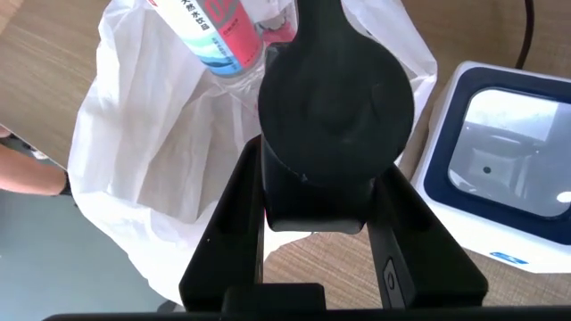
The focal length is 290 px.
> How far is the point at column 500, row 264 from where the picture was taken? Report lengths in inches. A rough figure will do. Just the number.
8
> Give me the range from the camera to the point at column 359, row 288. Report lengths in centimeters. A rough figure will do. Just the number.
22
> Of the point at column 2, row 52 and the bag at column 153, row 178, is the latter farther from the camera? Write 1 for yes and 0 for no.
0
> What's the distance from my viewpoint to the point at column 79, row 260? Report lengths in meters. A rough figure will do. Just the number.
1.13
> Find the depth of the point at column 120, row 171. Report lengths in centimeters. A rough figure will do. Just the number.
28
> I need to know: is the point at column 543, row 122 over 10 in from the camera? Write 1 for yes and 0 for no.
0
